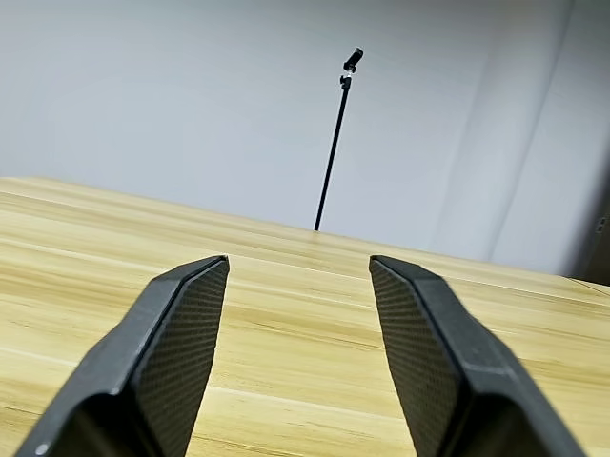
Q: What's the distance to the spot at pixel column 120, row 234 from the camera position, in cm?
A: The z-distance from the camera to the spot at pixel column 120, row 234 is 52 cm.
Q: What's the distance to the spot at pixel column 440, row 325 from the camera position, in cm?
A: The z-distance from the camera to the spot at pixel column 440, row 325 is 6 cm.
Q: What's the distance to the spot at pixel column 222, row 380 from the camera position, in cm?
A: The z-distance from the camera to the spot at pixel column 222, row 380 is 23 cm.
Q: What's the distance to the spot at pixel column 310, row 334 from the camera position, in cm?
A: The z-distance from the camera to the spot at pixel column 310, row 334 is 31 cm.
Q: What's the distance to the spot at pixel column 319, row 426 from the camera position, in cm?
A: The z-distance from the camera to the spot at pixel column 319, row 426 is 20 cm.
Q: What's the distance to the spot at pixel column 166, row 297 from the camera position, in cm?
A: The z-distance from the camera to the spot at pixel column 166, row 297 is 7 cm.
